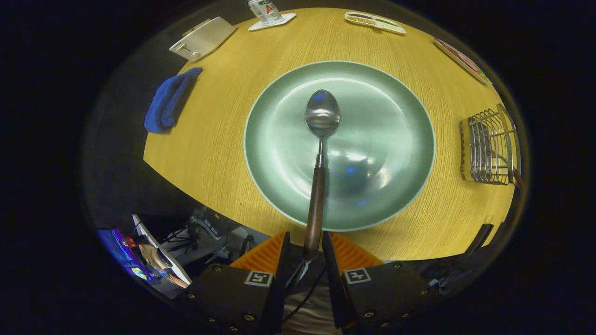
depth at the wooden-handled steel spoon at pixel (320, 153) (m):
0.159
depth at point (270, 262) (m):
0.089
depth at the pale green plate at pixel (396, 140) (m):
0.146
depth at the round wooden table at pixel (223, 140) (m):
0.209
